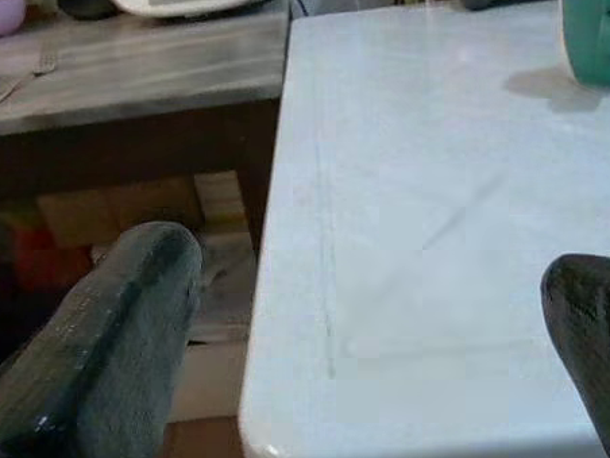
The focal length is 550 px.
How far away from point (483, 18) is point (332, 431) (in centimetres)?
58.6

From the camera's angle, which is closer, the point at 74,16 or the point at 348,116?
the point at 348,116

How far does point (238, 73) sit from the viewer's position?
527 mm

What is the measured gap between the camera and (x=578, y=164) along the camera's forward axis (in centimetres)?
27.1

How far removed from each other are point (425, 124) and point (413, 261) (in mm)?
155

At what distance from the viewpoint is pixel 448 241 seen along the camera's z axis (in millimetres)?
227

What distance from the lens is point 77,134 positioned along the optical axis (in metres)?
0.527

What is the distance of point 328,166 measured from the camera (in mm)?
309

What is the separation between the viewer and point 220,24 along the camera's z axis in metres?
0.771

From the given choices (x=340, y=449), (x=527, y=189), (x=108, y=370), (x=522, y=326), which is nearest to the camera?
(x=108, y=370)

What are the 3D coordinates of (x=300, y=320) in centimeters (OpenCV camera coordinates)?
(-0.1, 3.3, 19.6)

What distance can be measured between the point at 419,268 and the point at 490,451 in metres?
0.085

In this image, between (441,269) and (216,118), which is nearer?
(441,269)

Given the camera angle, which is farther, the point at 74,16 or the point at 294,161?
the point at 74,16

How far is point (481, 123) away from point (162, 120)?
30.3cm

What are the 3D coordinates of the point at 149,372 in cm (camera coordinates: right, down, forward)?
(-2.2, 2.0, 7.9)

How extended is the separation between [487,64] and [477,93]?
0.080 m

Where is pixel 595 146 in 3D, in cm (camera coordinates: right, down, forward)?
(15.7, -4.5, 28.6)

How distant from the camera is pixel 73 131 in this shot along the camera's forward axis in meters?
0.525

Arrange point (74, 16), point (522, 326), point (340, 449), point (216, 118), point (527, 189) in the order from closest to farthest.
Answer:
point (340, 449)
point (522, 326)
point (527, 189)
point (216, 118)
point (74, 16)

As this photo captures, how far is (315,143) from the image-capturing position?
0.344 metres

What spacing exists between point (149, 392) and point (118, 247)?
0.024 meters

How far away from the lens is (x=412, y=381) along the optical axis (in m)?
0.164
